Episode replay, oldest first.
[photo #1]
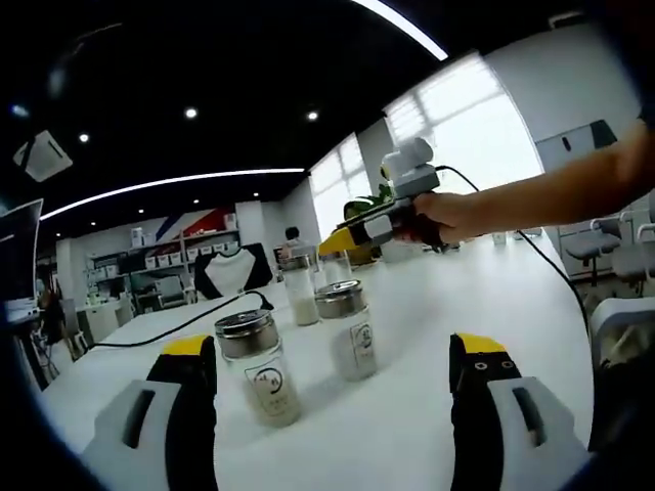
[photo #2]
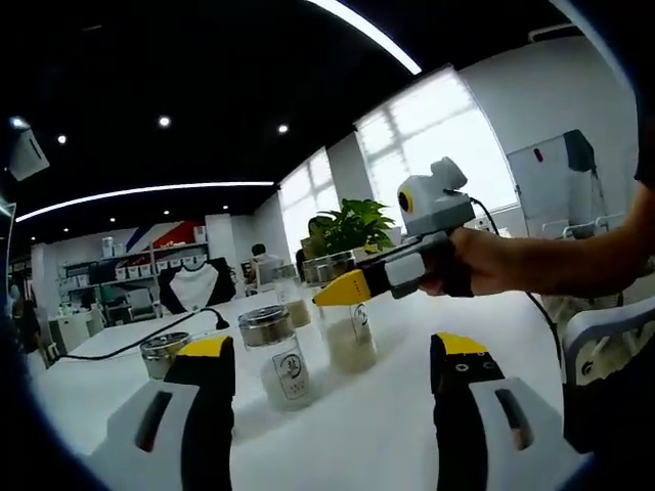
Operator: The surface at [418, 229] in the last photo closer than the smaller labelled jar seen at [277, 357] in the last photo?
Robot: nope
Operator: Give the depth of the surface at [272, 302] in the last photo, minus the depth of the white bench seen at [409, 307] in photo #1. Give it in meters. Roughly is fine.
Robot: 0.4 m
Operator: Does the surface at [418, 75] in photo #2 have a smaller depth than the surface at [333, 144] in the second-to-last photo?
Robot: yep
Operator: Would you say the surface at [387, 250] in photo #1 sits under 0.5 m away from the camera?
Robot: nope
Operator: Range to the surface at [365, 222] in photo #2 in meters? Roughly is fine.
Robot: 0.9 m
